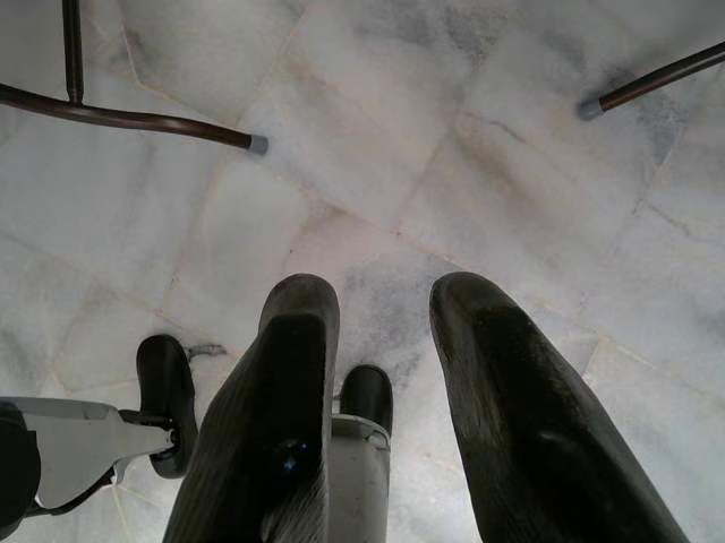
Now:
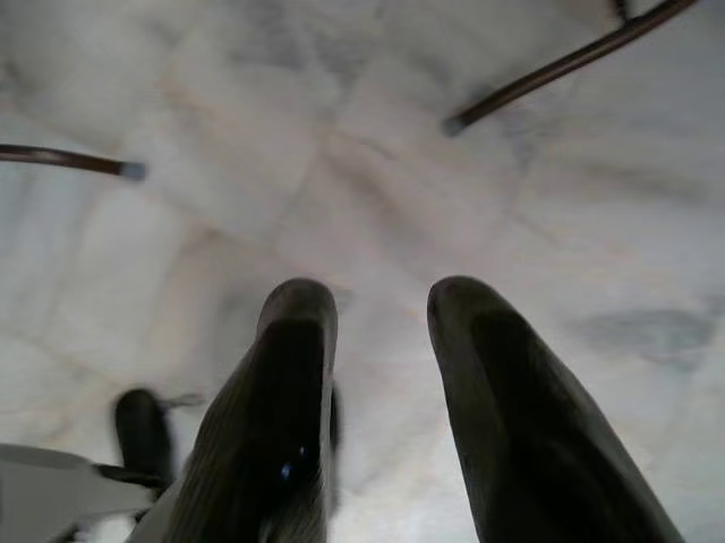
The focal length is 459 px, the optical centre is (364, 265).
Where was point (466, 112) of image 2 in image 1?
[603, 97]
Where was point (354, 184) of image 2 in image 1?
[482, 167]
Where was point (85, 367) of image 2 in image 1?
[208, 334]
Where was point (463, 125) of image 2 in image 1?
[600, 110]
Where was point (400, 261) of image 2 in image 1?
[527, 247]
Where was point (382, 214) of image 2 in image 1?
[510, 198]
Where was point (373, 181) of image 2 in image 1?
[502, 164]
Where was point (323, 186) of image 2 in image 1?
[450, 166]
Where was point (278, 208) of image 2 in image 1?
[403, 187]
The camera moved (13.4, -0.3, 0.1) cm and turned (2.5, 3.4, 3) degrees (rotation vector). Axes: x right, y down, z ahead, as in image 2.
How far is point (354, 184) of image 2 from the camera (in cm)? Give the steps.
Match in image 1: (482, 167)
Lens distortion: small
Corrected for the turn = (482, 167) rotated by (-2.5, -3.4, -3) degrees = (448, 184)
Shift in x = 448 − 354 = 94 px
Pixels from centre = 448 − 364 = 84 px
Depth = (focal length × move right − pixels from centre × move ahead) / shift = (459 × 13.4 − 84 × 0.1) / 94 = (6150.6 − 8.4) / 94 = 6142.2 / 94 = 65.3 cm
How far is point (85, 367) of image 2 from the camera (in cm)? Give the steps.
Match in image 1: (208, 334)
Lens distortion: small
Corrected for the turn = (208, 334) rotated by (-2.5, -3.4, -3) degrees = (180, 365)
Shift in x = 180 − 85 = 95 px
Pixels from centre = 180 − 364 = -184 px
Depth = (focal length × move right − pixels from centre × move ahead) / shift = (459 × 13.4 − (-184) × 0.1) / 95 = (6150.6 − (-18.4)) / 95 = 6169 / 95 = 64.9 cm
